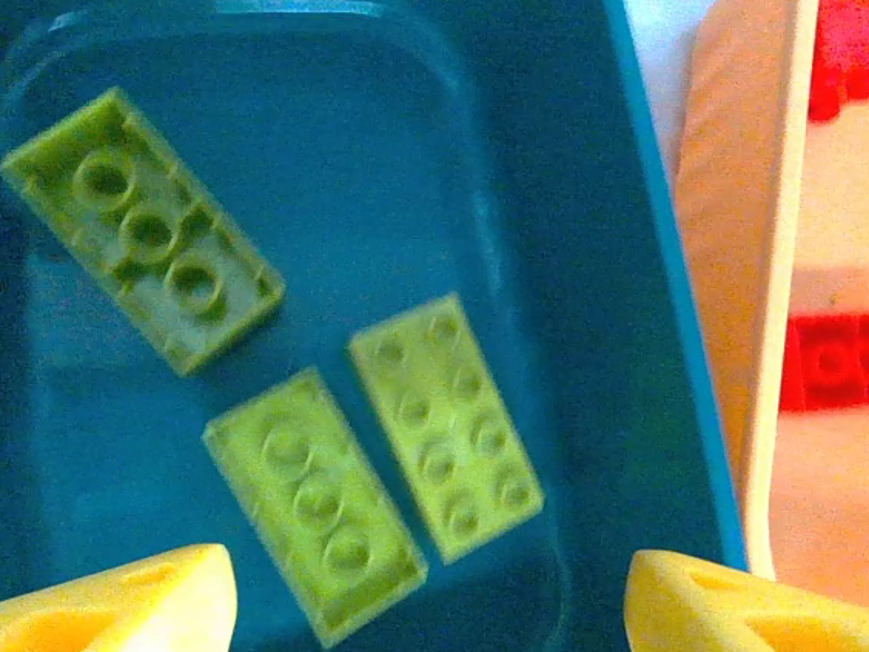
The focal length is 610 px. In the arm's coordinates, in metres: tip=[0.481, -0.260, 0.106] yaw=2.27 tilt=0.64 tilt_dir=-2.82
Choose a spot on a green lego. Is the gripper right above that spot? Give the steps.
Green lego: at (290, 460)
Going straight down, the gripper lands at: (359, 521)
Offset right in the picture ≈ -0.018 m
Offset up in the picture ≈ 0.015 m
Picture right, in the arm's axes = (cos(yaw), sin(yaw)) = (cos(2.27), sin(2.27)) = (-0.644, 0.765)
Picture up, in the arm's axes = (-sin(yaw), cos(yaw)) = (-0.765, -0.644)
Move = offset right · picture right + offset up · picture up = -0.018 · (-0.644, 0.765) + 0.015 · (-0.765, -0.644) = (0.000, -0.023) m
Target = tip + move = (0.481, -0.260) + (0.000, -0.023) = (0.481, -0.283) m
Distance to move = √(0.000² + (-0.023)²) = 0.023 m
Lined up (within 0.02 m)? 0.023 ≥ 0.02, so no
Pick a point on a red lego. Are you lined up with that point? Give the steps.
Red lego: at (845, 359)
Going straight down, the gripper lands at: (359, 521)
Offset right in the picture ≈ 0.153 m
Offset up in the picture ≈ 0.047 m
Picture right, in the arm's axes = (cos(yaw), sin(yaw)) = (cos(2.27), sin(2.27)) = (-0.644, 0.765)
Picture up, in the arm's axes = (-sin(yaw), cos(yaw)) = (-0.765, -0.644)
Move = offset right · picture right + offset up · picture up = 0.153 · (-0.644, 0.765) + 0.047 · (-0.765, -0.644) = (-0.134, 0.087) m
Target = tip + move = (0.481, -0.260) + (-0.134, 0.087) = (0.347, -0.173) m
Distance to move = √((-0.134)² + 0.087²) = 0.160 m
Lined up (within 0.02 m)? 0.160 ≥ 0.02, so no
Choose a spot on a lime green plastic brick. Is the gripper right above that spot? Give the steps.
Lime green plastic brick: at (99, 176)
Going straight down, the gripper lands at: (359, 521)
Offset right in the picture ≈ -0.067 m
Offset up in the picture ≈ 0.084 m
Picture right, in the arm's axes = (cos(yaw), sin(yaw)) = (cos(2.27), sin(2.27)) = (-0.644, 0.765)
Picture up, in the arm's axes = (-sin(yaw), cos(yaw)) = (-0.765, -0.644)
Move = offset right · picture right + offset up · picture up = -0.067 · (-0.644, 0.765) + 0.084 · (-0.765, -0.644) = (-0.021, -0.105) m
Target = tip + move = (0.481, -0.260) + (-0.021, -0.105) = (0.460, -0.365) m
Distance to move = √((-0.021)² + (-0.105)²) = 0.107 m
Lined up (within 0.02 m)? 0.107 ≥ 0.02, so no
